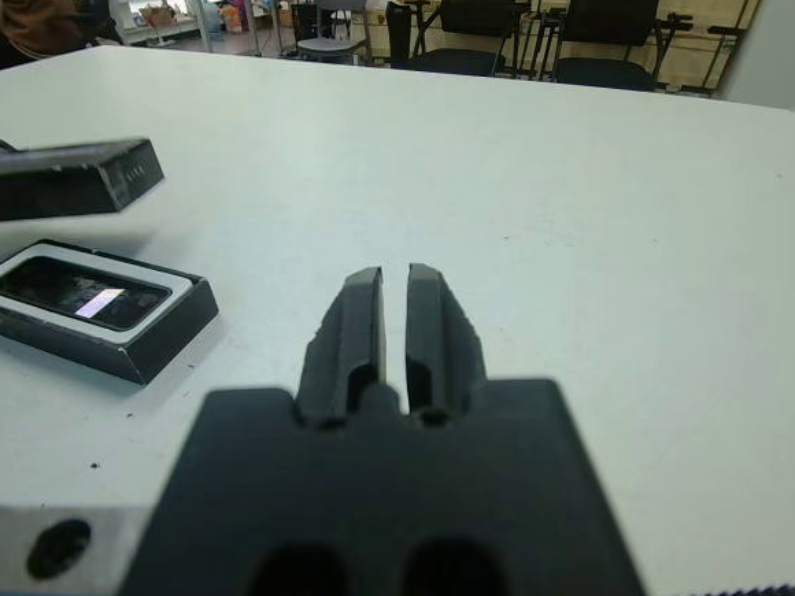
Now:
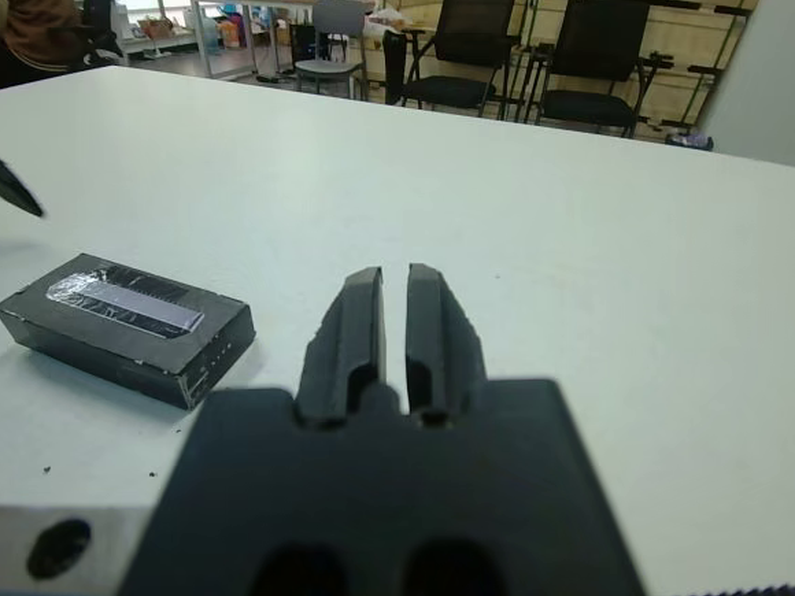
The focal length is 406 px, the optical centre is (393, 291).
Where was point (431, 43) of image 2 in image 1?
[436, 14]
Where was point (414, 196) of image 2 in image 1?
[413, 162]
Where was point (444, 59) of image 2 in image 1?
[451, 31]
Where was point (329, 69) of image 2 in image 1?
[332, 47]
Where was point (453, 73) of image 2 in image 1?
[459, 45]
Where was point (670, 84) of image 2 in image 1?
[690, 47]
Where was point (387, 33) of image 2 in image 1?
[390, 5]
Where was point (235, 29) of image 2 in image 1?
[237, 13]
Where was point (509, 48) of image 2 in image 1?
[518, 15]
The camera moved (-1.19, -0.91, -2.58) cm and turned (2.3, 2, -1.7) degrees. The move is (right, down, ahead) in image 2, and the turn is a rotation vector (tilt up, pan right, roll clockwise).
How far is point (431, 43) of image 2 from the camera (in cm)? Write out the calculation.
In image 1: (436, 14)
Lens distortion: small
Corrected for the turn = (436, 14) rotated by (-2.3, -2, 1.7) degrees = (429, 39)
Disparity in y = 39 - 43 = -4 px, too small to triangulate
Depth by eye ≈ 249.0 cm
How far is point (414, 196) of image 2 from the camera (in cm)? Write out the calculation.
In image 1: (413, 162)
Lens distortion: small
Corrected for the turn = (413, 162) rotated by (-2.3, -2, 1.7) degrees = (402, 180)
Disparity in y = 180 - 196 = -16 px
Pixels from centre = 180 - 291 = -111 px
Depth = (focal length × move down - pixels from centre × move ahead) / disparity = (406 × (-0.91) - (-111) × (-2.58)) / (-16) = (-369.46 - 286.38) / (-16) = -655.84 / (-16) = 41.0 cm
